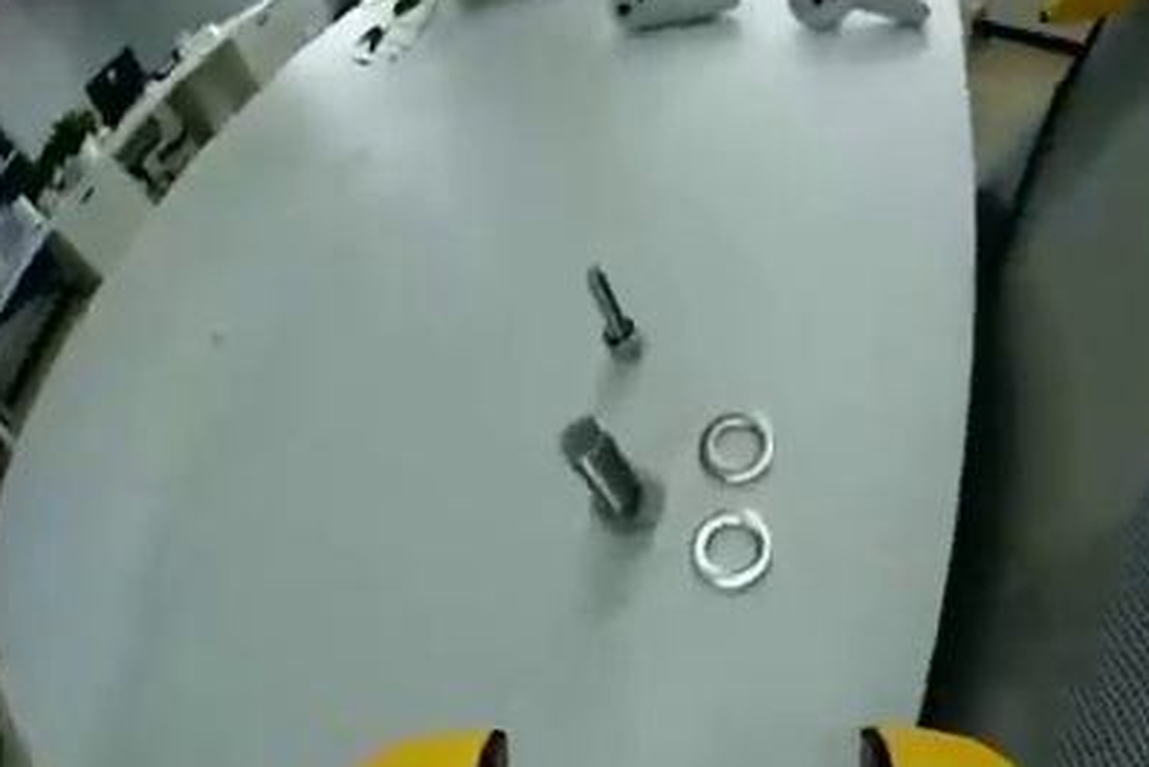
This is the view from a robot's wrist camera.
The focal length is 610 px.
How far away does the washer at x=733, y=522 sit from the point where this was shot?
27.4 centimetres, roughly.
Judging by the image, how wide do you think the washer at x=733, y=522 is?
About 3.5 centimetres across.
